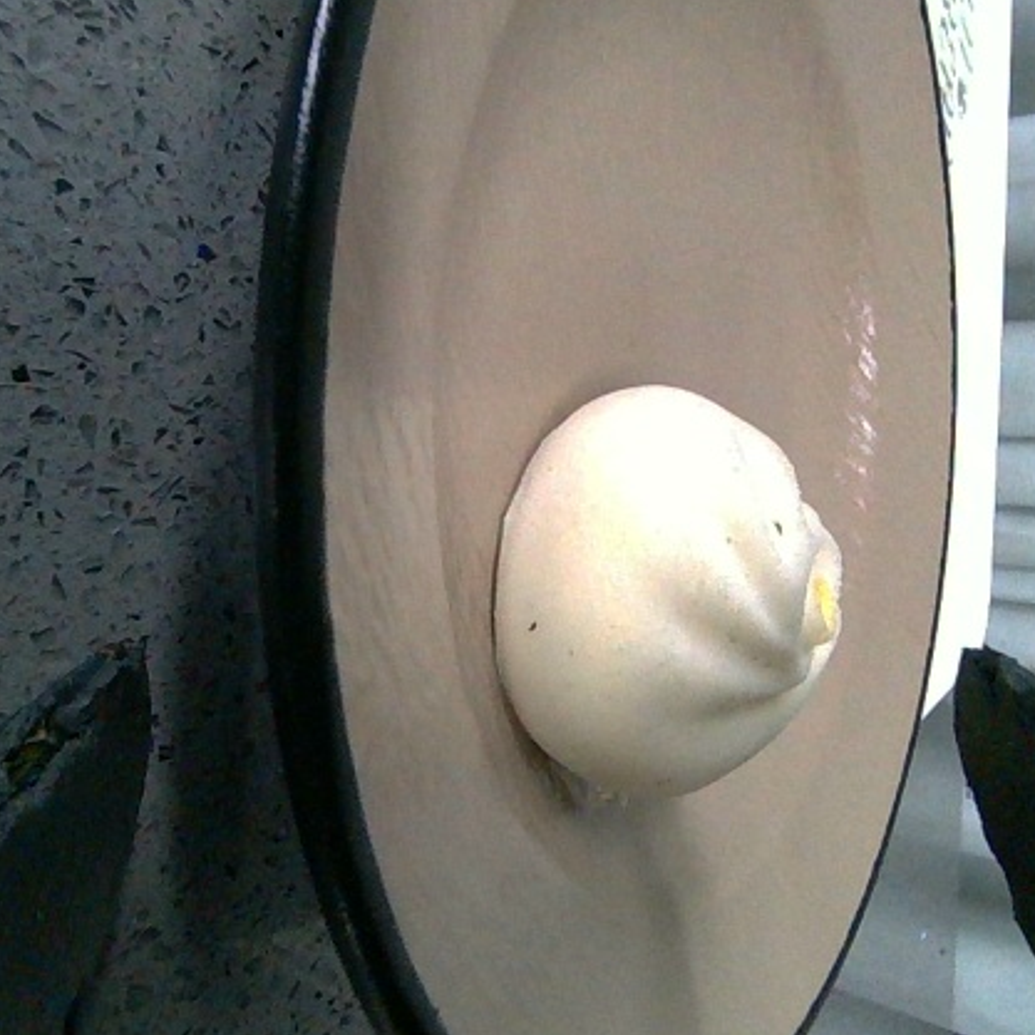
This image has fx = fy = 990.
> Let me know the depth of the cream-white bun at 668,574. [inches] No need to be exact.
5
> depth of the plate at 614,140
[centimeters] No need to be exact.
16
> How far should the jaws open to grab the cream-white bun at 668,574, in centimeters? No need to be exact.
5
